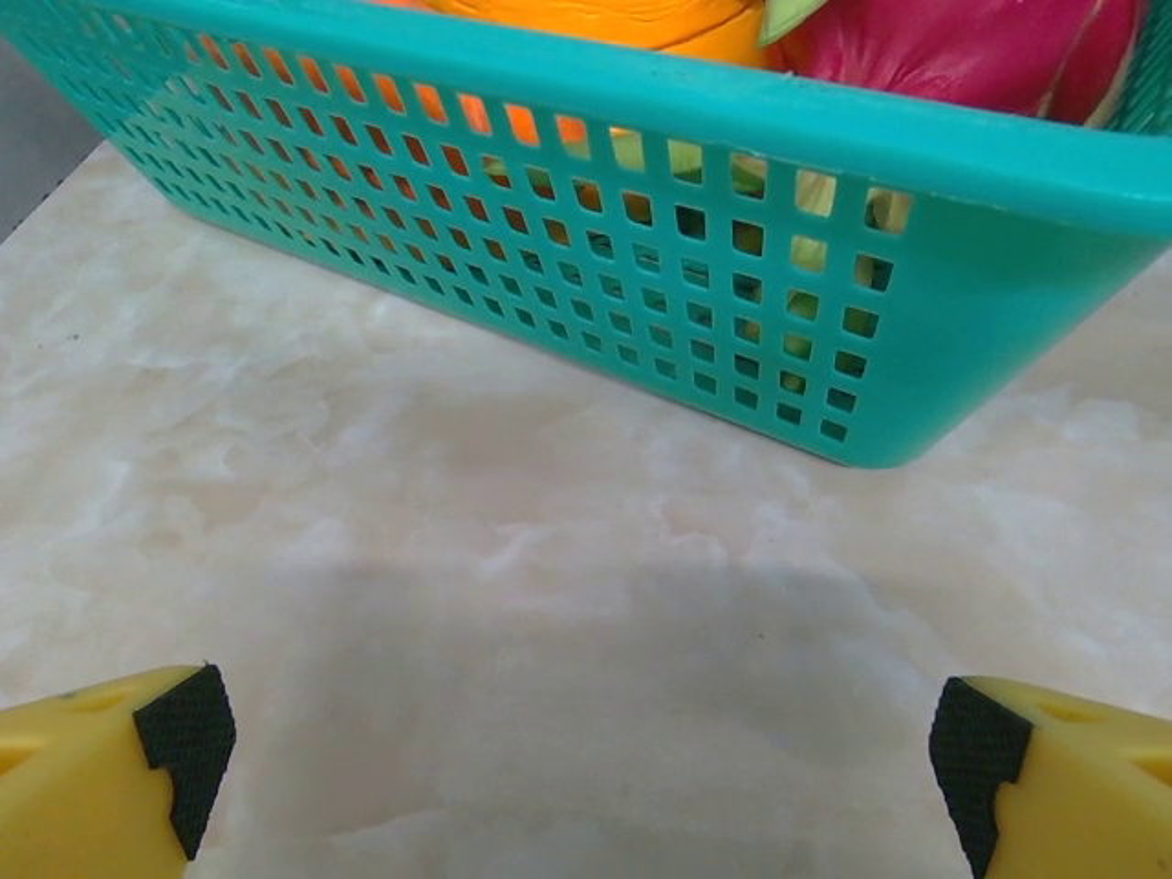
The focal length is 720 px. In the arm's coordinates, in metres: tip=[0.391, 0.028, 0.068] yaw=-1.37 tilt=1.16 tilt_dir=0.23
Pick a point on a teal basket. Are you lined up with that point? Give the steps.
Teal basket: at (916, 348)
Spot straight below the gripper: (595, 815)
Error right in the image ≈ 0.059 m
Error up in the image ≈ 0.059 m
Image right, in the arm's axes = (cos(yaw), sin(yaw)) = (cos(-1.37), sin(-1.37)) = (0.199, -0.980)
Image up, in the arm's axes = (-sin(yaw), cos(yaw)) = (0.980, 0.199)
Move = error right · image right + error up · image up = 0.059 · (0.199, -0.980) + 0.059 · (0.980, 0.199) = (0.070, -0.046) m
Goal = tip + move = (0.391, 0.028) + (0.070, -0.046) = (0.461, -0.018) m
Length of the move = √(0.070² + (-0.046)²) = 0.084 m
Lined up (within 0.02 m)? 0.084 ≥ 0.02, so no
